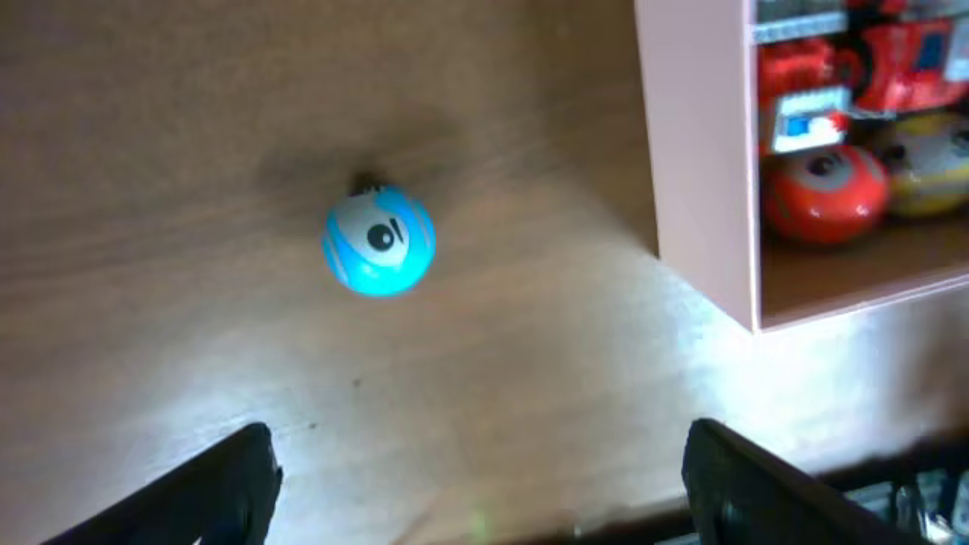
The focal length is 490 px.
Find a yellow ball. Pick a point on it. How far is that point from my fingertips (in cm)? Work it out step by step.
Where the fingertips would meet: pixel (482, 447), depth: about 9.5 cm
Yellow ball: pixel (919, 149), depth: about 26.6 cm
Ahead = object depth - fingertip depth = 26.6 - 9.5 = 17.1 cm
Right of the fingertips: about 23.7 cm
Down from the fingertips: about -10.2 cm
Total distance = sqrt(ahead^2 + right^2 + down^2) = sqrt(17.1^2 + 23.7^2 + (-10.2)^2) = 31.0 cm
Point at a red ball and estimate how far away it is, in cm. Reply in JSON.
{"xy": [825, 183], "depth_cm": 26.4}
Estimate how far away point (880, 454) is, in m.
0.421
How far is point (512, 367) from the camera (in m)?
0.346
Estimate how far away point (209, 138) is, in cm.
27.0
